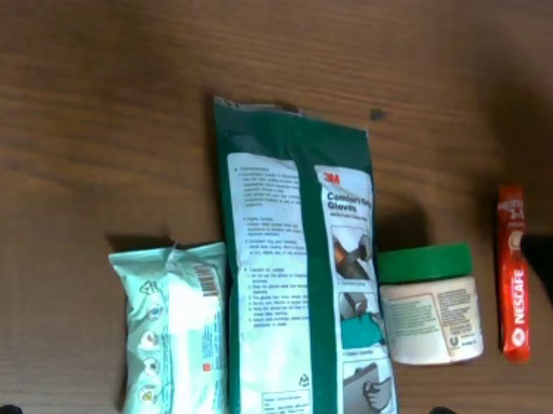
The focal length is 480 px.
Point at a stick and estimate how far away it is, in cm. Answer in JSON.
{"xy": [514, 272], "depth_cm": 40.0}
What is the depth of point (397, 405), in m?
0.342
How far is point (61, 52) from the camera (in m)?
0.325
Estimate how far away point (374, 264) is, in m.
0.347
